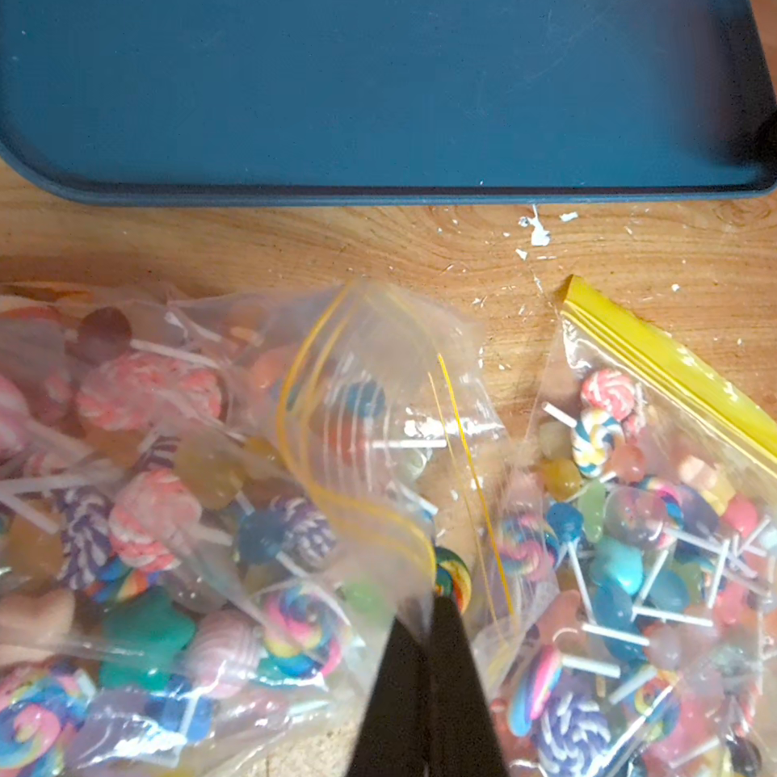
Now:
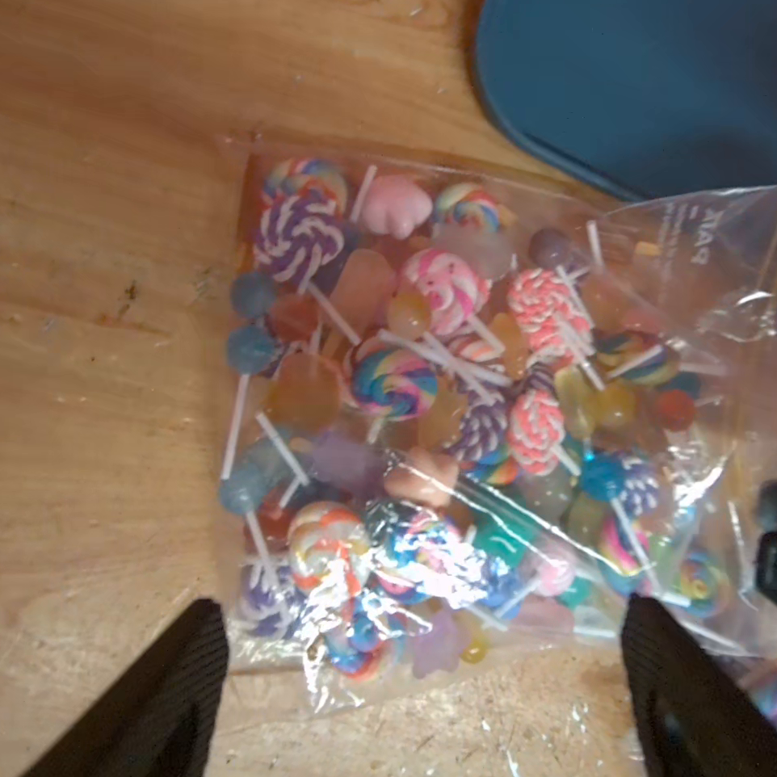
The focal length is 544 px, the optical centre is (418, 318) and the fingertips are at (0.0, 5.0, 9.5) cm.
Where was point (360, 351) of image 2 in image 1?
out of view
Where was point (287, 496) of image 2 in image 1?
out of view
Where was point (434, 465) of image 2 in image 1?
[28, 615]
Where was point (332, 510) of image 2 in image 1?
out of view
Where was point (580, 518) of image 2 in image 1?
[252, 585]
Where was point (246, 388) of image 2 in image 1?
out of view
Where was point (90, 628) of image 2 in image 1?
out of view
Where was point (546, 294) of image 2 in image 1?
[128, 373]
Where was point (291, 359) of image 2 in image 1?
out of view
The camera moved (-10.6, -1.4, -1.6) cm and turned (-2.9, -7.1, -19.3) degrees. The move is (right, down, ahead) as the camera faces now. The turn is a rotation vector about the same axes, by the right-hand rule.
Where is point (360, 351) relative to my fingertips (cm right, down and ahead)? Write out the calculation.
Same point in image 1: out of view, so can't triangulate
Depth: about 17.0 cm
Right of the camera = (x - centre x) * depth / focal length = (360 - 418) * 17.0 / 544 = -1.8 cm
Down from the camera = (y - centre y) * depth / focal length = (351 - 318) * 17.0 / 544 = 1.0 cm
Offset = (right, down, depth) - fingertips = (-1.8, 1.0, 17.0) - (0.0, 5.0, 9.5) = (-1.8, -4.0, 7.5) cm
If I closed now, would that point be between the fingertips? no
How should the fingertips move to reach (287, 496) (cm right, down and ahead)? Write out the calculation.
Same point in image 1: out of view, so can't triangulate
Depth: about 16.6 cm
Right of the camera: about -4.0 cm
Down from the camera: about 5.1 cm
Offset = (right, down, depth) - fingertips = (-4.0, 5.1, 16.6) - (0.0, 5.0, 9.5) = (-4.0, 0.1, 7.1) cm
If I closed now, would that point be between the fingertips? no
